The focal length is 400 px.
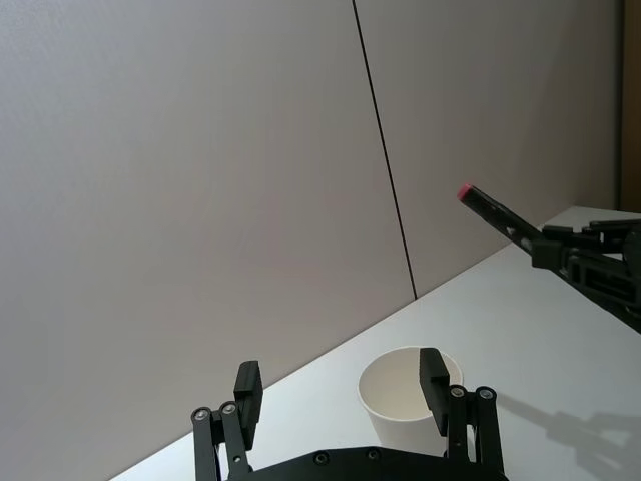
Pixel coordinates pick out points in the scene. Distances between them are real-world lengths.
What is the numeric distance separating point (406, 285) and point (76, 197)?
0.414 meters

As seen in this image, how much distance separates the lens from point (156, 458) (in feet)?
1.399

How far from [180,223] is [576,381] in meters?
0.419

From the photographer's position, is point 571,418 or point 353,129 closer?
point 571,418

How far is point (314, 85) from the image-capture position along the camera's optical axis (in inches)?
17.20

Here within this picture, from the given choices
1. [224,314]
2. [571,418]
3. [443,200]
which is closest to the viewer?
[571,418]

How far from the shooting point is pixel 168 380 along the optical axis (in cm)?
42.8

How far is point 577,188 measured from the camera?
2.356 ft

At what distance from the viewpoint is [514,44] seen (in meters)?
0.568

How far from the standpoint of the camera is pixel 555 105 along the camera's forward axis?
64.0cm

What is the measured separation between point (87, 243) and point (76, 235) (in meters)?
0.011

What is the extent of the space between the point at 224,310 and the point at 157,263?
3.57 inches

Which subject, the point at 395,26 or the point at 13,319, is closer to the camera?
the point at 13,319

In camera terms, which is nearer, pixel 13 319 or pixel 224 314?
pixel 13 319

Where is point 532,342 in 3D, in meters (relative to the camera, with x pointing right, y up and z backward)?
(0.235, -0.108, -0.437)

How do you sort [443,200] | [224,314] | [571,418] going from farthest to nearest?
[443,200], [224,314], [571,418]

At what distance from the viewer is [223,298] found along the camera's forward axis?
43.9cm

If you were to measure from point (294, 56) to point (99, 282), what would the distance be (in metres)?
0.303

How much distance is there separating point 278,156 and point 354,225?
0.132 m

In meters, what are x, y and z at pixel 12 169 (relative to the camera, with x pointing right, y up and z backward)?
(-0.258, 0.063, -0.327)

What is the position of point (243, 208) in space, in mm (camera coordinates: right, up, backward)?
(-84, 39, -428)

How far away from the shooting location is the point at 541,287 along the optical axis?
0.521 m

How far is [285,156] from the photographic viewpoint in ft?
1.438
